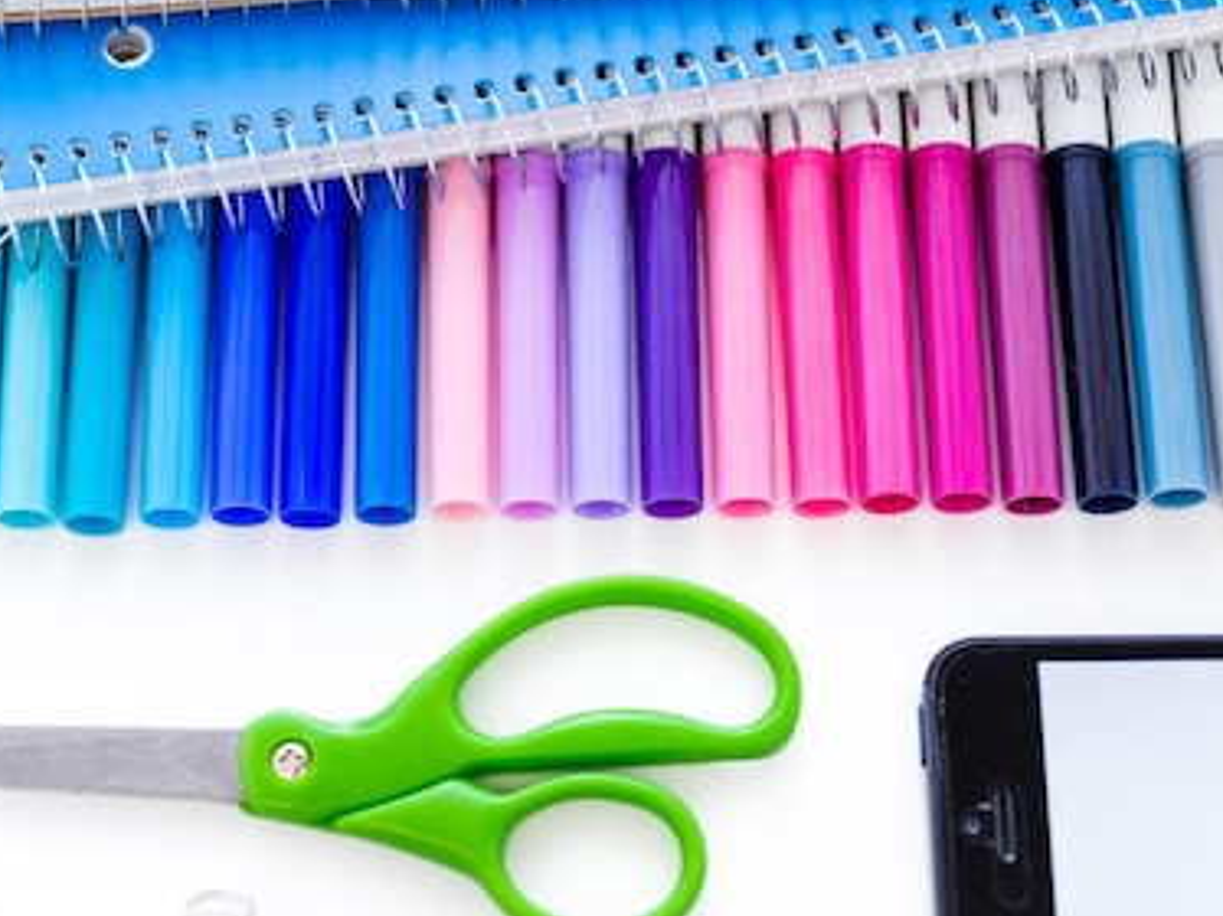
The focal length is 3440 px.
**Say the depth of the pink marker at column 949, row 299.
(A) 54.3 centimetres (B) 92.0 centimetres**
(A) 54.3 centimetres

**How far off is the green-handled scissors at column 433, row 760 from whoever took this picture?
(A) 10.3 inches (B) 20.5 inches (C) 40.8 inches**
(B) 20.5 inches

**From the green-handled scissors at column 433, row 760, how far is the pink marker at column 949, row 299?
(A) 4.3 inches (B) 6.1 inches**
(A) 4.3 inches

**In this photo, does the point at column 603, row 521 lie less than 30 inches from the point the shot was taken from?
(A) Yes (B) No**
(A) Yes

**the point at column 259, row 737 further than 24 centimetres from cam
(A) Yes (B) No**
(A) Yes

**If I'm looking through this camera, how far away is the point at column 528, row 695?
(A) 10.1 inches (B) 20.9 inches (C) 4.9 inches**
(B) 20.9 inches

